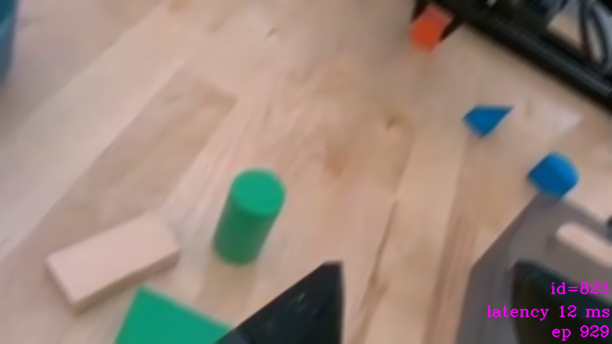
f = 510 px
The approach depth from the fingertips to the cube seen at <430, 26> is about 444 mm.
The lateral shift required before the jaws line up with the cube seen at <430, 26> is 41 mm to the right.
